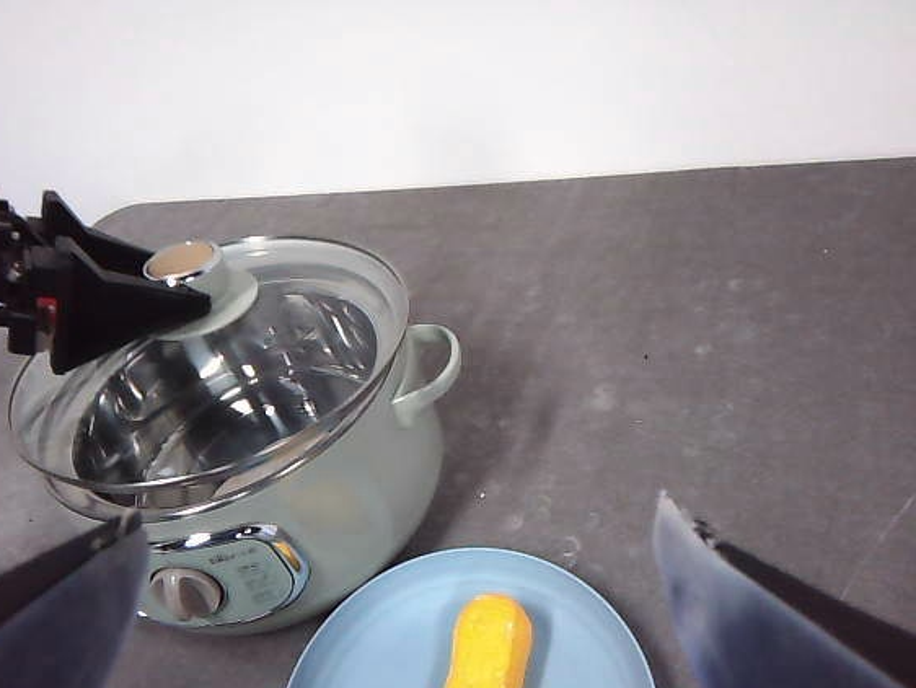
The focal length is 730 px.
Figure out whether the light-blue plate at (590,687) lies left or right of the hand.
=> right
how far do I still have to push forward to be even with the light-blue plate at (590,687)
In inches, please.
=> 7.6
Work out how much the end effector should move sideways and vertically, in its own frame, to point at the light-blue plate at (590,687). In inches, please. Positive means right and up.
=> [3.9, -8.6]
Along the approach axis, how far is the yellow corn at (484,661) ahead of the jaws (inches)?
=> 7.5
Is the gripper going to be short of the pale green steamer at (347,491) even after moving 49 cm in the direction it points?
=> No
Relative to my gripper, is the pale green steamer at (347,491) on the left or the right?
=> left
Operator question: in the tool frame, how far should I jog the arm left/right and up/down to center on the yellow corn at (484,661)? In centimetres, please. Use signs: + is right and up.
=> [4.1, -19.7]
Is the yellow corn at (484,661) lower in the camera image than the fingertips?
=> Yes
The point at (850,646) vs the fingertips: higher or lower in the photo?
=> Lower
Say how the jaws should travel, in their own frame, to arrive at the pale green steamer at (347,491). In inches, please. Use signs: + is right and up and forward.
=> [-1.3, -5.1, 9.7]
